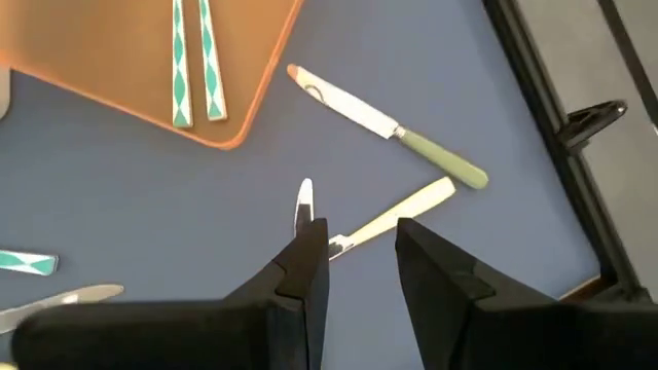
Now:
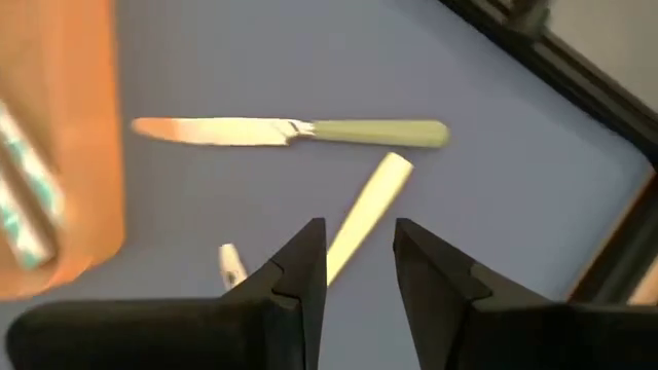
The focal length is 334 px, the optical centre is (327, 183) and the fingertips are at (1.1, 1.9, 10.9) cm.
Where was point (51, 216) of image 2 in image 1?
[209, 100]
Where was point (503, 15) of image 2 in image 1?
[559, 128]
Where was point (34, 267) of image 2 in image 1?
[180, 128]
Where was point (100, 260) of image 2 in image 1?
[224, 145]
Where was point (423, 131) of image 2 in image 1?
[471, 173]
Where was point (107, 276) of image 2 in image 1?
[220, 160]
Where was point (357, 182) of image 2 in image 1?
[409, 187]
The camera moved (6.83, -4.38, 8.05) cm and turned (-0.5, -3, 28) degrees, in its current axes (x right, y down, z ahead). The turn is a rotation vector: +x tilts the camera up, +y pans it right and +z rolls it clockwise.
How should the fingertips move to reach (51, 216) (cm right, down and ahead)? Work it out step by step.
In image 1: (209, 100)
Lens distortion: small
With the camera's turn undone = (209, 100) rotated by (0.5, 3, -28) degrees = (202, 159)
Disparity in x = 202 - 51 = 151 px
Pixels from centre = 202 - 327 = -125 px
Depth = (focal length · move right - pixels from centre · move ahead) / disparity = (334 · 6.83 - (-125) · 8.05) / 151 = (2281.22 - (-1006.25)) / 151 = 3287.47 / 151 = 21.8 cm
Right of the camera ≈ -18.2 cm
Down from the camera ≈ 2.2 cm
Offset = (right, down, depth) - fingertips = (-18.2, 2.2, 21.8) - (1.1, 1.9, 10.9) = (-19.3, 0.3, 10.9) cm
If I closed now, would that point be between the fingertips? no
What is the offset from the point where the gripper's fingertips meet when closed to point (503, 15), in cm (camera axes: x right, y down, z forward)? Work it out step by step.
In image 1: (559, 128)
Lens distortion: small
With the camera's turn undone = (559, 128) rotated by (0.5, 3, -28) degrees = (529, 12)
Disparity in x = 529 - 503 = 26 px
Pixels from centre = 529 - 327 = 202 px
Depth = (focal length · move right - pixels from centre · move ahead) / disparity = (334 · 6.83 - 202 · 8.05) / 26 = (2281.22 - 1626.1) / 26 = 655.12 / 26 = 25.2 cm
Right of the camera ≈ 13.5 cm
Down from the camera ≈ -12.8 cm
Offset = (right, down, depth) - fingertips = (13.5, -12.8, 25.2) - (1.1, 1.9, 10.9) = (12.4, -14.7, 14.3) cm
If I closed now, would that point be between the fingertips? no
